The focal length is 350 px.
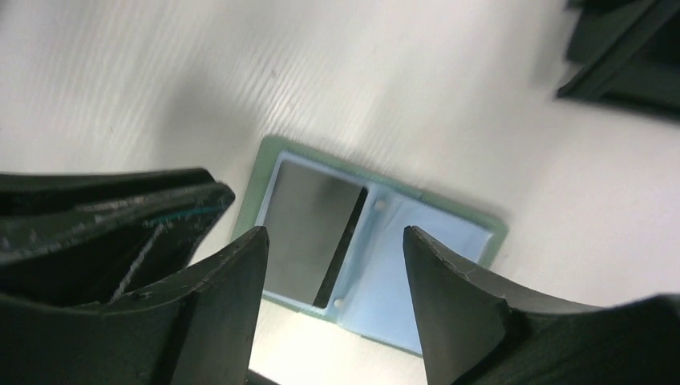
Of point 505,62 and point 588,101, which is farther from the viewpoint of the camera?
point 505,62

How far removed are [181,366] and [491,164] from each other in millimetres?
193

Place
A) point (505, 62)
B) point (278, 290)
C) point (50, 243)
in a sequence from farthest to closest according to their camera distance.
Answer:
point (278, 290)
point (505, 62)
point (50, 243)

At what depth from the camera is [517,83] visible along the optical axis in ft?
0.647

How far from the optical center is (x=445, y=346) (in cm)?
9.3

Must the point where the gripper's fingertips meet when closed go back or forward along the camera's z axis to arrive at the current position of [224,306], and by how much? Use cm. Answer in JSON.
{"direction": "back", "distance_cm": 5.8}

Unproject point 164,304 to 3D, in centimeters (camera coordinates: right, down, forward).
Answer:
(-3.4, 2.2, 6.8)

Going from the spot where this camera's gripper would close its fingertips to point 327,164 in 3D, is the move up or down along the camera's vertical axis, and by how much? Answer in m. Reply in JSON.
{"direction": "up", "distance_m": 0.034}

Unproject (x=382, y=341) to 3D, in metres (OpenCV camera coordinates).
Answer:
(0.030, 0.098, 0.231)

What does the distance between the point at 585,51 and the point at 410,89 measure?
0.086 metres

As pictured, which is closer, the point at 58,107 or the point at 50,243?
the point at 50,243

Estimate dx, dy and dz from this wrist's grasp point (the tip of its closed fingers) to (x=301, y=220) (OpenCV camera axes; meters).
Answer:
(-0.020, 0.000, 0.061)

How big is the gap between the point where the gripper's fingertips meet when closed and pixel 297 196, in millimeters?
65

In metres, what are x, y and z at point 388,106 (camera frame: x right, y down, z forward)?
(0.029, -0.051, 0.202)

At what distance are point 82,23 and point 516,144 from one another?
262mm

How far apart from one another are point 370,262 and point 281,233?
0.058 meters

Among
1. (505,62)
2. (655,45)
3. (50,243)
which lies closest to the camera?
(50,243)

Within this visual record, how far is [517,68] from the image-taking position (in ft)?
0.642

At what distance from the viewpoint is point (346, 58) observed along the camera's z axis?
7.78 inches

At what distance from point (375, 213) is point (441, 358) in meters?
0.116

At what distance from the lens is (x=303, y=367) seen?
242 mm

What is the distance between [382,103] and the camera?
7.96 inches

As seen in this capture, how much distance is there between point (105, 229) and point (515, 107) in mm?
208

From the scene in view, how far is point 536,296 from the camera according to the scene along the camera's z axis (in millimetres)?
75

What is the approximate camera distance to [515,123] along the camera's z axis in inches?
7.95

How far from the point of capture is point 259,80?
20.2 cm

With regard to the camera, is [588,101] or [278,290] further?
[278,290]
